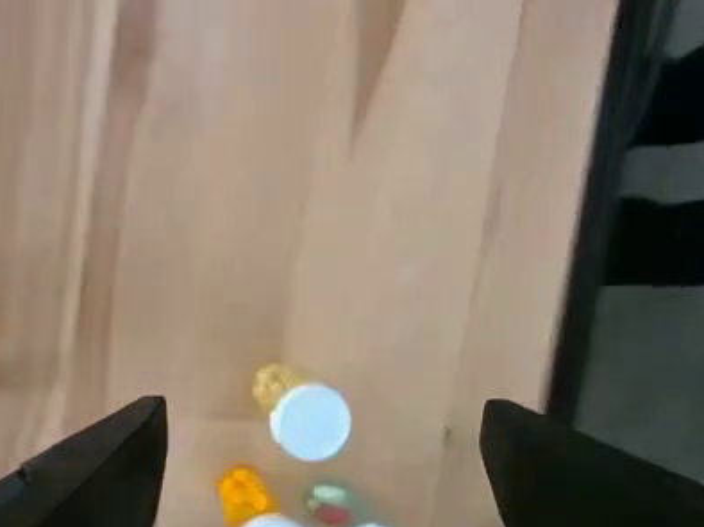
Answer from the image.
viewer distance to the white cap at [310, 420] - 8 inches
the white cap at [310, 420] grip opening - 1 inch
